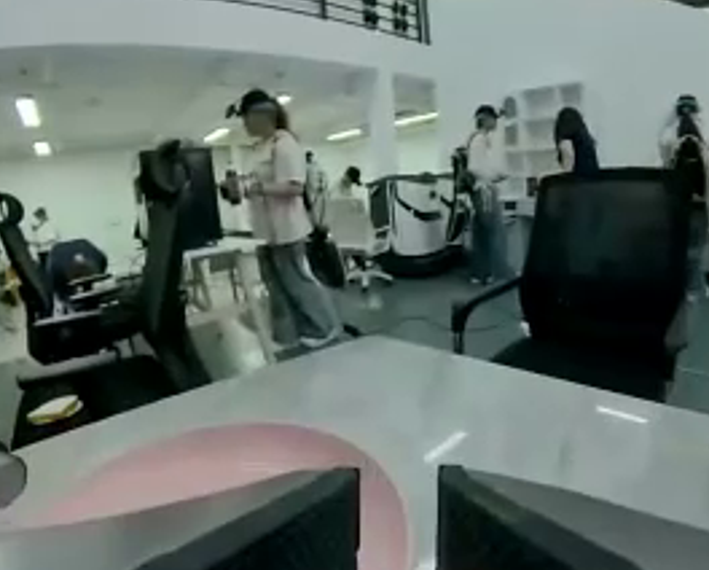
**Give the depth of pixel column 417, row 321 relative to the camera.**
2.78 meters.

**Using depth, how far is pixel column 194, row 60 from pixel column 586, row 44?**
3.63 meters.

**If I'm looking through this camera, how far away is pixel column 675, row 6?**
2.35 meters.

**depth of pixel column 554, row 44**
3.21 meters.

**What depth would a depth sensor at the camera report for pixel column 525, row 345?**
1.14 meters.

